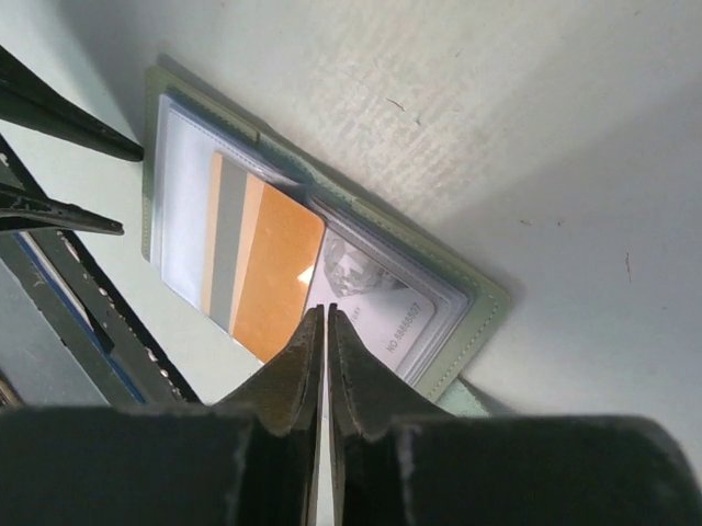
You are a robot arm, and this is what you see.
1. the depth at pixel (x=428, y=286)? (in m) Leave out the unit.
0.15
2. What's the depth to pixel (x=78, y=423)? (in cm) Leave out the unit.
3
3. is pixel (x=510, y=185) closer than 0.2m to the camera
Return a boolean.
true
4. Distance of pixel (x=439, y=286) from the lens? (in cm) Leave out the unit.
15
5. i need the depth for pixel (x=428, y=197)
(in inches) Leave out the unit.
6
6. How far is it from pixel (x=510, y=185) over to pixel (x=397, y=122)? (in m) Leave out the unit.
0.04
